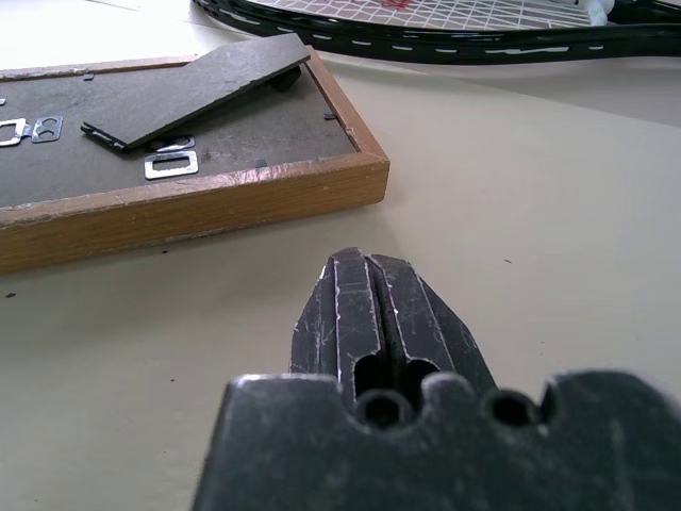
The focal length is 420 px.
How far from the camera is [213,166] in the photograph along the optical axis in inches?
6.07

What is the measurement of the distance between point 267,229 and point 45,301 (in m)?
0.077

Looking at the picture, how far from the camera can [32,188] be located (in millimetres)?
140

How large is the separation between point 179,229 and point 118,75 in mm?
107

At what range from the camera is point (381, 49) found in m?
0.265

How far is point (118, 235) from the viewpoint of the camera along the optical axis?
14.3 centimetres

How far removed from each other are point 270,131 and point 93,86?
0.303ft

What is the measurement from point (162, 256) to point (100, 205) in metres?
0.026

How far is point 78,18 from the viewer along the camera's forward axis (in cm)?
31.4

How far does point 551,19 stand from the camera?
0.315 m

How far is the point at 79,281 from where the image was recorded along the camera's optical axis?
0.453ft

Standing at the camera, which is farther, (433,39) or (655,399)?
(433,39)

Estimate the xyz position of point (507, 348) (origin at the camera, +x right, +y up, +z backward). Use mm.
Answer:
(52, -28, -127)

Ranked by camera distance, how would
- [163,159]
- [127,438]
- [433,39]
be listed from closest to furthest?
1. [127,438]
2. [163,159]
3. [433,39]

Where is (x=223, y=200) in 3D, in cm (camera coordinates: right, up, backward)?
(-3.9, 1.9, -14.6)

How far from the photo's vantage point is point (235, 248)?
153 mm

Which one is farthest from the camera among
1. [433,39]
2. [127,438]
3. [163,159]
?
[433,39]

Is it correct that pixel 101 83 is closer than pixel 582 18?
Yes

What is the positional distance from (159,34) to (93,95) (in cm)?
13.1

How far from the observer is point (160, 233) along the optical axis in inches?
5.81

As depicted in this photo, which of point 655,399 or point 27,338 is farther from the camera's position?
point 27,338

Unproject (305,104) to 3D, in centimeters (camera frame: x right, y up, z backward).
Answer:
(-1.3, 6.9, -19.2)

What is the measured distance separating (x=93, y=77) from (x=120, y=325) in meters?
0.138
